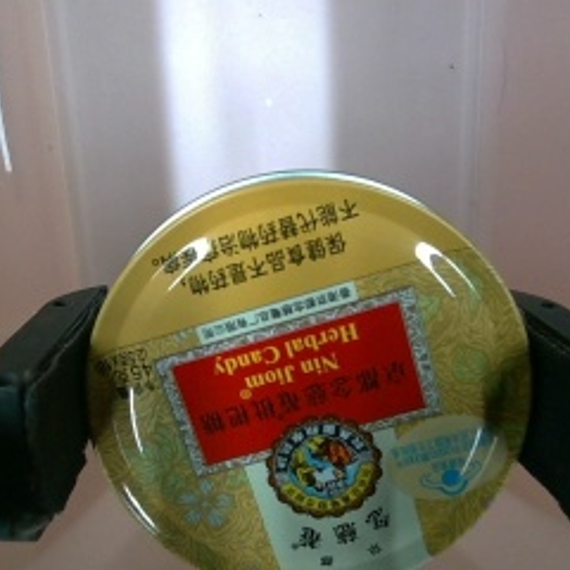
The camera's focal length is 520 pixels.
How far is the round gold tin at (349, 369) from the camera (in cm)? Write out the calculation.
True size ≈ 6.0 cm
Endpoints: (91, 369), (528, 369)
Size in pixels = 528 - 91 = 437 px
Distance = focal length × true size / size in pixels = 520 × 6.0 / 437 = 7.1 cm
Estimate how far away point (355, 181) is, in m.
0.06
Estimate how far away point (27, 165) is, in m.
0.18
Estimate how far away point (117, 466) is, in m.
0.07
